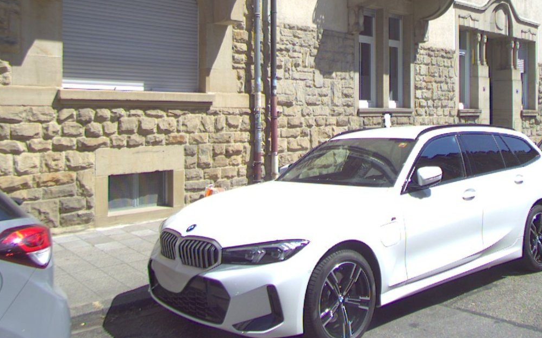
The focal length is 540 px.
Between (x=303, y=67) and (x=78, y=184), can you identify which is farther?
(x=303, y=67)

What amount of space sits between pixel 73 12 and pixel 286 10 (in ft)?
12.2

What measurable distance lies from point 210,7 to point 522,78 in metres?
11.1

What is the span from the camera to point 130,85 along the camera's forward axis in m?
7.59

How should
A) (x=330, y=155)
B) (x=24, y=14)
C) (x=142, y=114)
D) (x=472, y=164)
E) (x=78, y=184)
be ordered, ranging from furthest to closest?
1. (x=142, y=114)
2. (x=78, y=184)
3. (x=24, y=14)
4. (x=472, y=164)
5. (x=330, y=155)

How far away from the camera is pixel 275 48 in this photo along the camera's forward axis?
888cm

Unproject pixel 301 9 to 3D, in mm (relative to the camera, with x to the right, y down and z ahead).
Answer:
(541, -2757, 9434)

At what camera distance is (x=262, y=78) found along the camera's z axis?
893 centimetres

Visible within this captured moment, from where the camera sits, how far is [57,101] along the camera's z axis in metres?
6.69

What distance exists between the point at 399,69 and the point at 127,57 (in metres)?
6.64

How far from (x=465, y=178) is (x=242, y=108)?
4.55 meters

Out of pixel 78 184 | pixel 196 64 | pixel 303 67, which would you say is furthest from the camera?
pixel 303 67

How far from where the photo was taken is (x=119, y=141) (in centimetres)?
727

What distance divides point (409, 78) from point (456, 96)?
6.14ft

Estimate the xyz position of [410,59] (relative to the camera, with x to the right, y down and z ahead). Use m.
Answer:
(3.10, -2.34, 11.84)

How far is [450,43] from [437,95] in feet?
4.57

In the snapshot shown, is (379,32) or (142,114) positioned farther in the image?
(379,32)

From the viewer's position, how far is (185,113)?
7955 mm

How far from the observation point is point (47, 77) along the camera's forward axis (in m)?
6.61

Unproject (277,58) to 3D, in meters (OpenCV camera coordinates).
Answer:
(0.11, -1.83, 9.12)

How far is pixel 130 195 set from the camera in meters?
7.66

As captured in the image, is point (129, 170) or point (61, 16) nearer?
point (61, 16)

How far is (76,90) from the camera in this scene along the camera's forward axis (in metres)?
6.74
